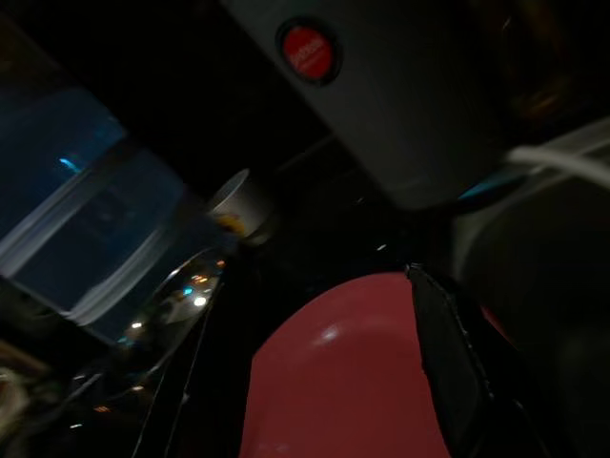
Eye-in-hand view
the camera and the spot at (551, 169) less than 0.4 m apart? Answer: yes
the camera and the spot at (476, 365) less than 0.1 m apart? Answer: yes
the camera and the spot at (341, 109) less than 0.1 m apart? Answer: no
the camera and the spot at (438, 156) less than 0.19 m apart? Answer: no
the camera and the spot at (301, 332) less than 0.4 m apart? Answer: yes
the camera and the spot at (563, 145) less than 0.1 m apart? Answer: no
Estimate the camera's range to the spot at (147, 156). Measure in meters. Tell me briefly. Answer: I'd say 0.55 m.
